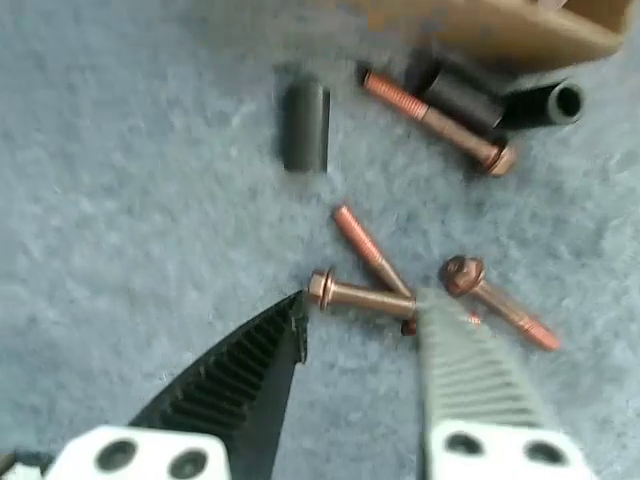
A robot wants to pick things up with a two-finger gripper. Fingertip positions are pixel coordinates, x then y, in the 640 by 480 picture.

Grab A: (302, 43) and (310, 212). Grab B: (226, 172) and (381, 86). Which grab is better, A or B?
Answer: A

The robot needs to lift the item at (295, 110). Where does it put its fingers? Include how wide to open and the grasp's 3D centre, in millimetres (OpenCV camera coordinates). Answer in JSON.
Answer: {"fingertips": [[260, 129], [350, 132]], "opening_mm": 38, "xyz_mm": [-6, -46, 190]}

